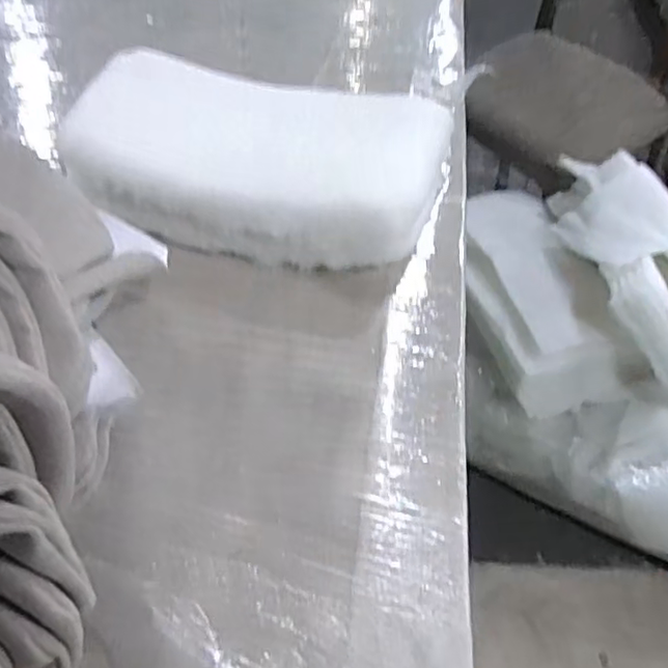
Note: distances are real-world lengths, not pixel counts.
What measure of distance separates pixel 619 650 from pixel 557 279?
0.716 metres

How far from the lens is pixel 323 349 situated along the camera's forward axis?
0.749 metres

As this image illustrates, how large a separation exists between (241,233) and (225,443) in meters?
0.247

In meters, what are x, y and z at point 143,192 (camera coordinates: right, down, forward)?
(-0.222, -0.165, 0.767)

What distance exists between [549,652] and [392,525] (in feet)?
2.687

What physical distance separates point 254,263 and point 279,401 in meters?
0.183

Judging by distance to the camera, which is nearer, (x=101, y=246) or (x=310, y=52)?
(x=101, y=246)

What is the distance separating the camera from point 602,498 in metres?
1.176

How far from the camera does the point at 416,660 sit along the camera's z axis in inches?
22.06

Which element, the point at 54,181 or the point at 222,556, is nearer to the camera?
the point at 54,181

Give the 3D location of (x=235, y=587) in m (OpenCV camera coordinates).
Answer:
(-0.088, 0.228, 0.594)

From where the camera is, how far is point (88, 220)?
56.6 centimetres

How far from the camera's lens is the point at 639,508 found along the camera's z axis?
45.80 inches

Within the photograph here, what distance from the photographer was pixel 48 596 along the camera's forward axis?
1.407 ft

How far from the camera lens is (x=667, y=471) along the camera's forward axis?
3.723 ft

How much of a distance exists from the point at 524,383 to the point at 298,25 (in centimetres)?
73.2

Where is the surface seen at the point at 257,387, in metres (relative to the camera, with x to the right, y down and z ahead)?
(-0.084, 0.059, 0.722)

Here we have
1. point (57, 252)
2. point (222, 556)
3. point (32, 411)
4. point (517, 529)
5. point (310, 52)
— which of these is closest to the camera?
point (32, 411)

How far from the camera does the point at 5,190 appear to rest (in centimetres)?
50.8

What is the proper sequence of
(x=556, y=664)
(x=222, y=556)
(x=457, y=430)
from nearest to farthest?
(x=222, y=556) → (x=457, y=430) → (x=556, y=664)

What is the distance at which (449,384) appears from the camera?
744 millimetres

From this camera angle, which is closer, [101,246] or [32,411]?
[32,411]

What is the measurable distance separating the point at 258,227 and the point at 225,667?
45.0cm
